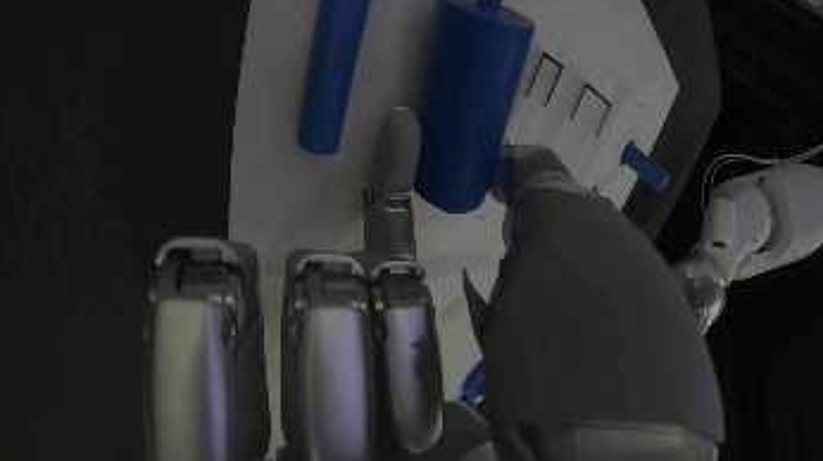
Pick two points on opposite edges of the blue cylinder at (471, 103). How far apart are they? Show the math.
Real size ≈ 3.2 cm
Edge pixels: (423, 96), (510, 109)
Apparent size = √((510 - 423)² + (109 - 96)²) = 88 px
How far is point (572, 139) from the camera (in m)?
0.174
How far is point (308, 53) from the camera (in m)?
0.097
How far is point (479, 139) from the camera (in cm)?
11.4
